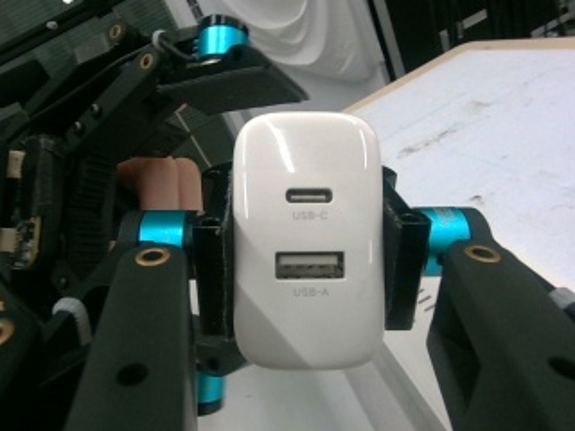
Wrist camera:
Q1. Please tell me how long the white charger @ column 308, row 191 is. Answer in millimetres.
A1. It's about 62 millimetres long.

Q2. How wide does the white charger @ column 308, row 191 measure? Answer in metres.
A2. Approximately 0.035 metres.

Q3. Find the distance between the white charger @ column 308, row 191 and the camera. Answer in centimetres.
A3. About 9.4 centimetres from the camera.

